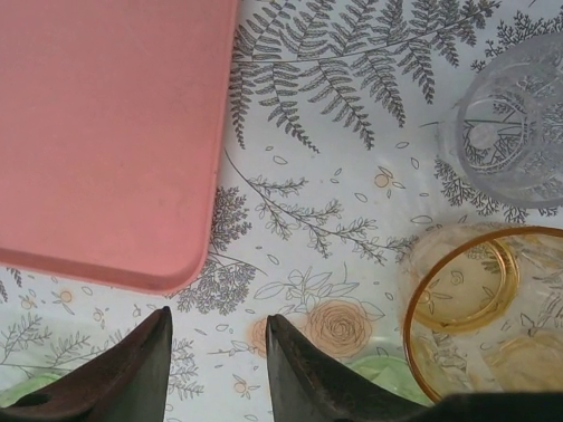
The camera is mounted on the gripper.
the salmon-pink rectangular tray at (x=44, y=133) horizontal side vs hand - Left
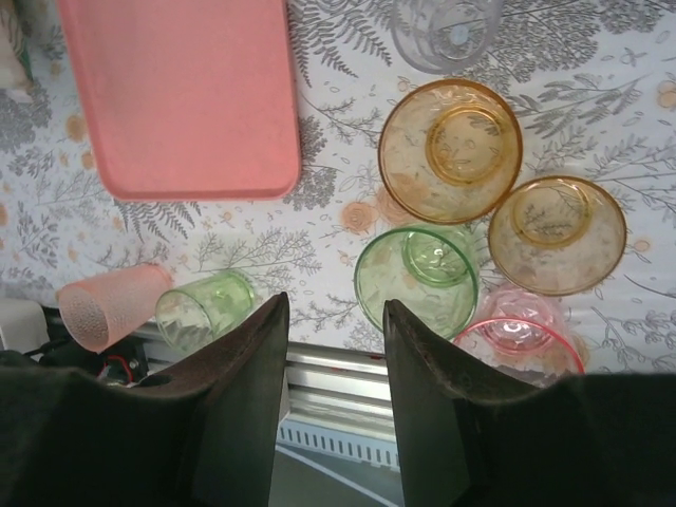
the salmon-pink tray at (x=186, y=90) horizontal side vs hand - Left
